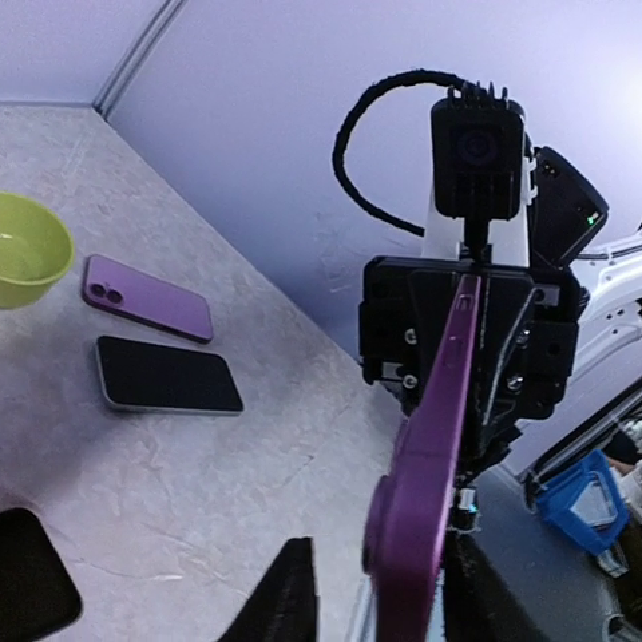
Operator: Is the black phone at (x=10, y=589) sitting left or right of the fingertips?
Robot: left
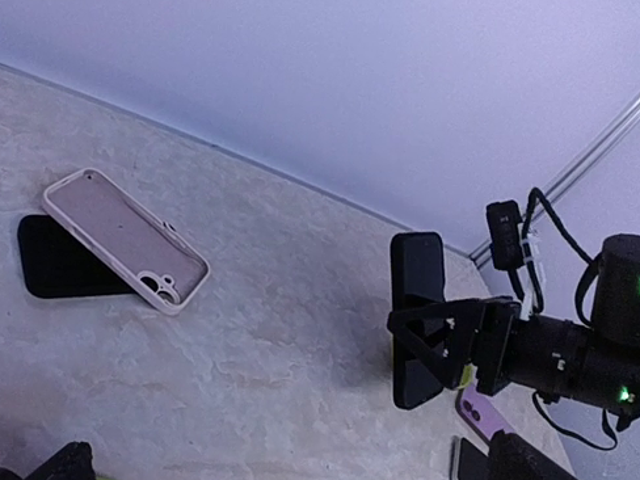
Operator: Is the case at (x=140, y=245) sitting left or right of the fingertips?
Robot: left
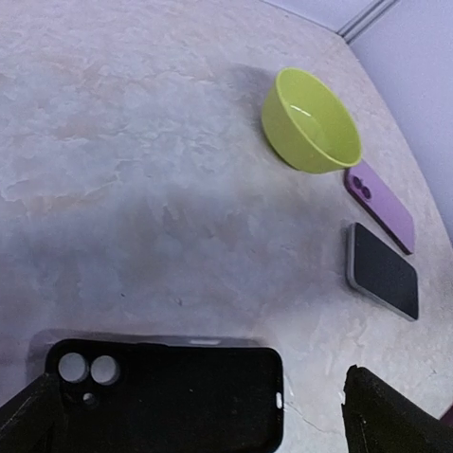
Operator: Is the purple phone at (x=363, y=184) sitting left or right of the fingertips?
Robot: right
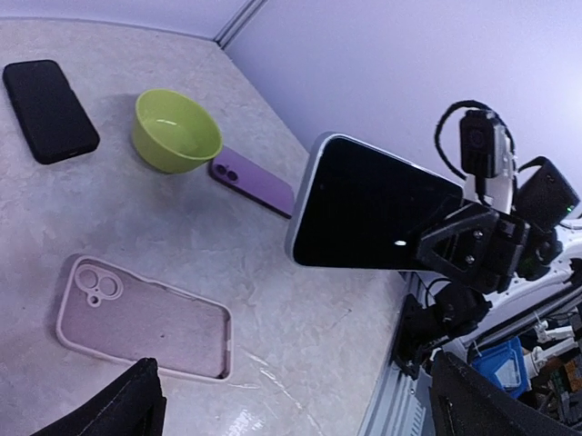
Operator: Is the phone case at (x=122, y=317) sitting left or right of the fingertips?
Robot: left
